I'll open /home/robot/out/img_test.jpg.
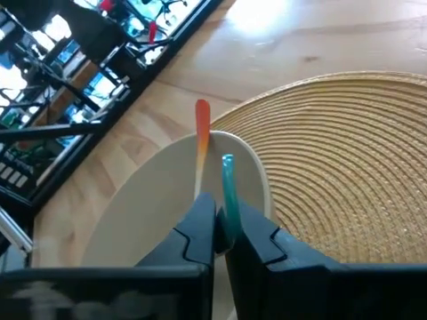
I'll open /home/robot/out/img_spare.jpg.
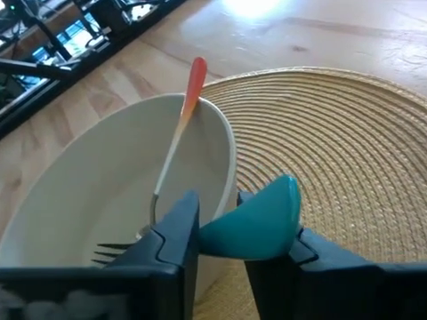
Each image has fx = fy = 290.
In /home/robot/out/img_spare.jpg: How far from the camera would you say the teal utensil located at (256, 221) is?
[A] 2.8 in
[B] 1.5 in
A

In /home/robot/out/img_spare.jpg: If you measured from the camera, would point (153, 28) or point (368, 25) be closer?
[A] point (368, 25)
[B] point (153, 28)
A

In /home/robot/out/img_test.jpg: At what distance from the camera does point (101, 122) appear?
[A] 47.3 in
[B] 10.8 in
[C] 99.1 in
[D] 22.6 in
D

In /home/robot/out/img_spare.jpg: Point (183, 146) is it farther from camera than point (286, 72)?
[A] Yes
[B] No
B

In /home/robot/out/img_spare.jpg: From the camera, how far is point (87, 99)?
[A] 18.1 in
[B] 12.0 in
A

